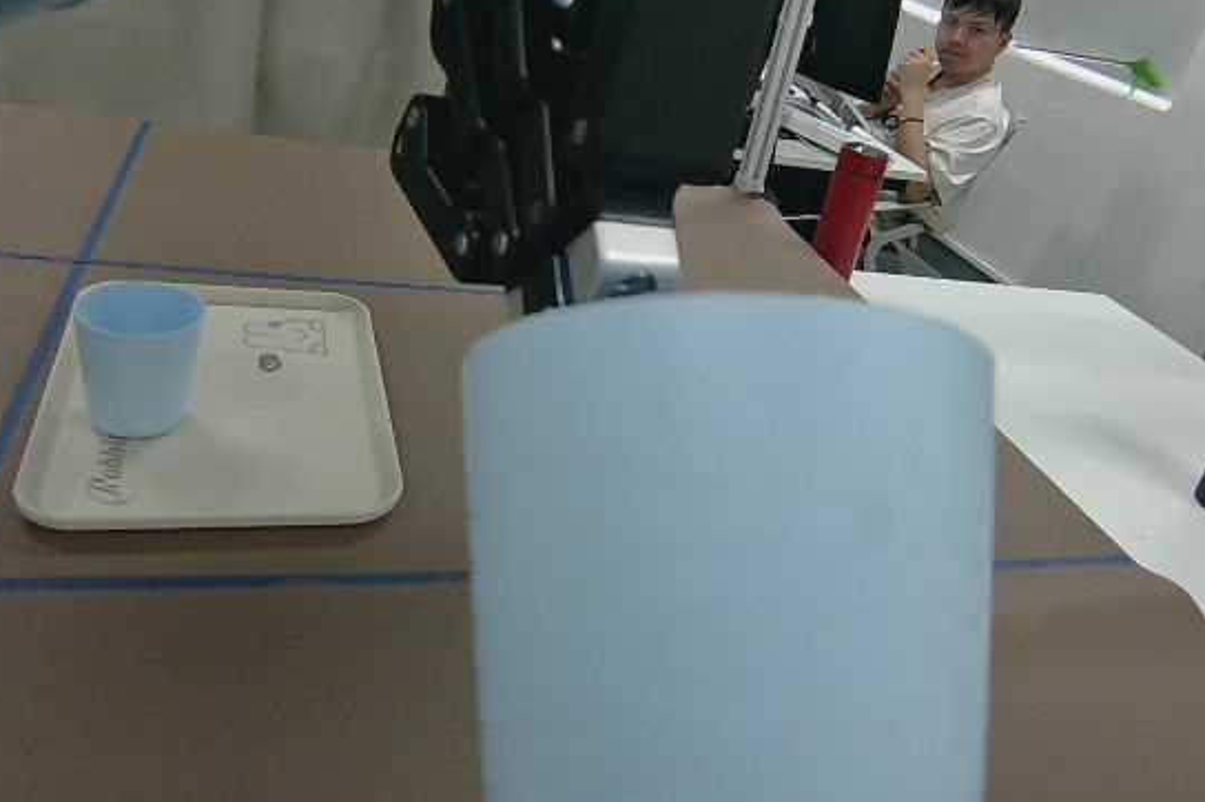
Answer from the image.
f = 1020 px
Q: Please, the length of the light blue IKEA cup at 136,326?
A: Roughly 10.5 centimetres
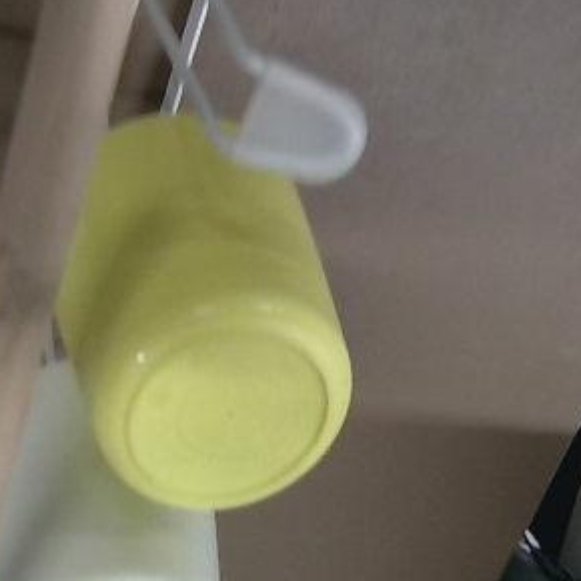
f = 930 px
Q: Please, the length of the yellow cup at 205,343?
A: Roughly 10.0 centimetres
